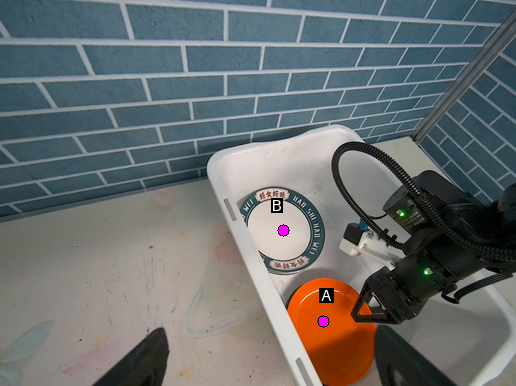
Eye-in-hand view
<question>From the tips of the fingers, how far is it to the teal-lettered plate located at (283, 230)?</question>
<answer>Looks like 35.6 cm.</answer>
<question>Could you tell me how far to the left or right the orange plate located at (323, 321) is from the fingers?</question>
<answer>Something like 9.8 cm right.</answer>
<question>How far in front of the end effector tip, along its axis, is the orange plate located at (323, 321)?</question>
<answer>About 19.5 cm.</answer>
